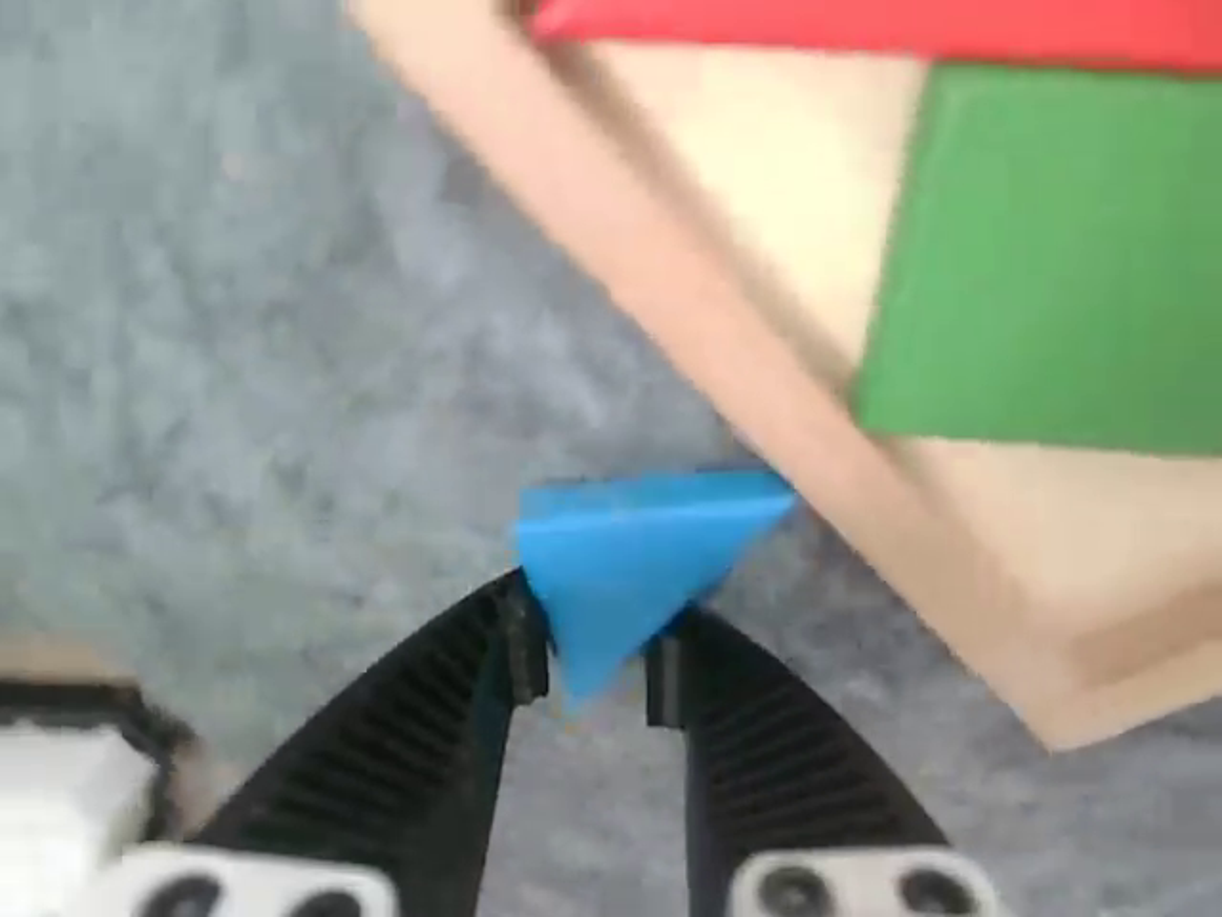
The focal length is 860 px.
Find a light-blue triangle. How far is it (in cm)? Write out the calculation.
Pixel: (617, 553)
Opposite edges: (579, 483), (688, 601)
Apparent span = sqrt((688 - 579)^2 + (601 - 483)^2) = 161 px
Real span: about 2.1 cm
Distance = focal length * real span / apparent span = 860 * 2.1 / 161 = 11.2 cm
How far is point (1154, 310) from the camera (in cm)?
8.0
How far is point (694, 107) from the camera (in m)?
0.09
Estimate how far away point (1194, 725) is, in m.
0.12
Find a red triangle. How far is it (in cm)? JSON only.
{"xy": [1096, 33], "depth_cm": 7.1}
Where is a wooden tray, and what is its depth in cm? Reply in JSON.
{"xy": [718, 182], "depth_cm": 8.9}
